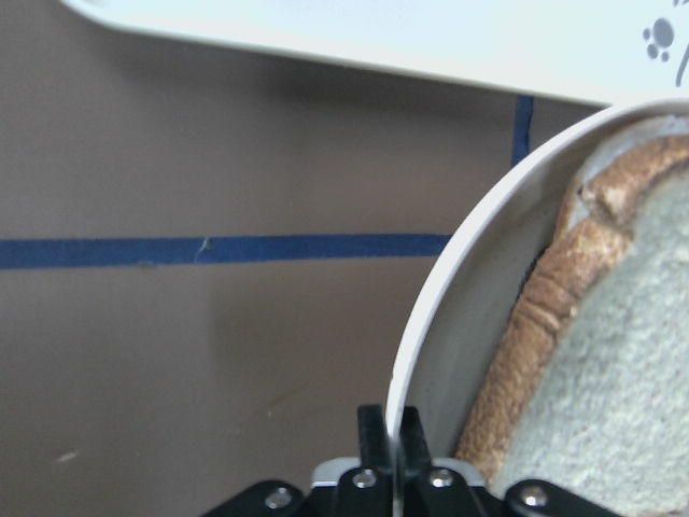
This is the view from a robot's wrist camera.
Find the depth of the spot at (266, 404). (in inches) roughly 8.1 inches
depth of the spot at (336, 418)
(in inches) roughly 8.6 inches
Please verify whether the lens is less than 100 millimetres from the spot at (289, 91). no
